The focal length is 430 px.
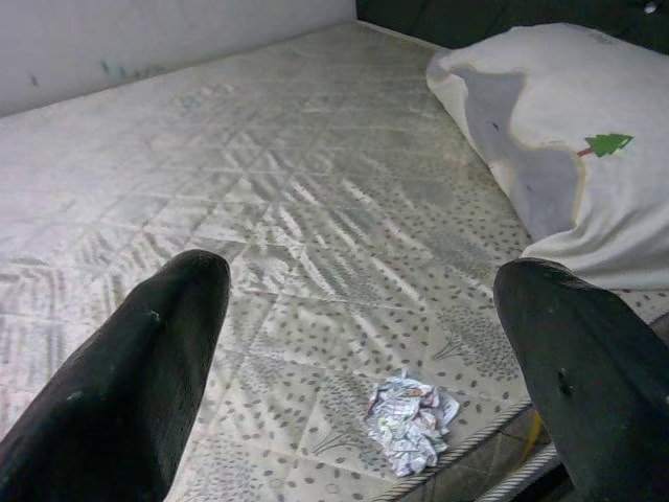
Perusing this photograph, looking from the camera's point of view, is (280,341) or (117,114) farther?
(117,114)

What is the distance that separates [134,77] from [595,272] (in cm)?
131.5

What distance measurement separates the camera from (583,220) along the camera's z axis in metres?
0.472

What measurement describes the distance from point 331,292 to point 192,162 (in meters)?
0.473

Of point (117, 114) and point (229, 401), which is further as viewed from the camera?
point (117, 114)

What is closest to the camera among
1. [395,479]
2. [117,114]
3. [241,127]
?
[395,479]

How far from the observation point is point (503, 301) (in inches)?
3.82

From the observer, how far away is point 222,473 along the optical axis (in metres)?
0.397

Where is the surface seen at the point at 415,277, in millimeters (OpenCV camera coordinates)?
(103, 32, 552)

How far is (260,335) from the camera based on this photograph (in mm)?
510

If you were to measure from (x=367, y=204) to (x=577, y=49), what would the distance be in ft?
1.315

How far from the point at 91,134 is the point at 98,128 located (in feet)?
0.101

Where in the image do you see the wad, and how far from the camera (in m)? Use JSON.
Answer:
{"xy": [410, 421], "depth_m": 0.390}

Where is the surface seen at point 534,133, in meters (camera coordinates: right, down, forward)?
(0.274, -0.165, 0.581)

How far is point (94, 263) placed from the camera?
2.128 ft

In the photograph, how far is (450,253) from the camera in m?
0.578

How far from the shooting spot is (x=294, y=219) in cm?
67.3

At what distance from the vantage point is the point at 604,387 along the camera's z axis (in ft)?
0.202
